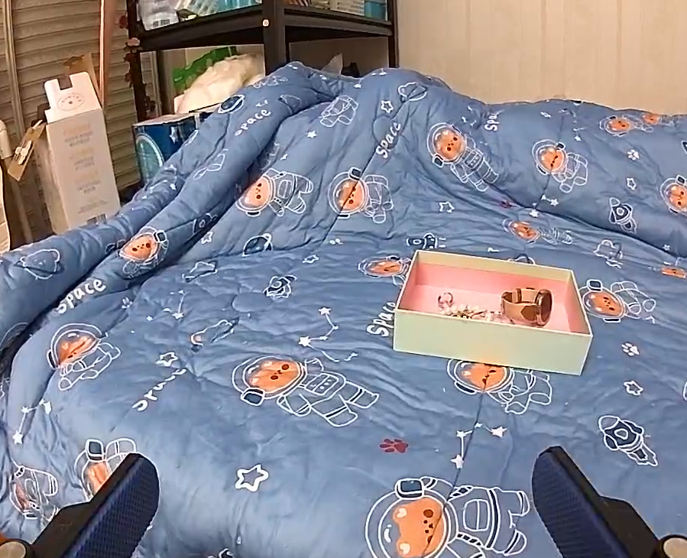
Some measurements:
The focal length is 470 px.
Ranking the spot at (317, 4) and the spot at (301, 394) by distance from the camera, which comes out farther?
the spot at (317, 4)
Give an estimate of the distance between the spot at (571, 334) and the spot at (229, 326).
approx. 14.1 inches
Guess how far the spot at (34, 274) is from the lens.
approx. 18.5 inches
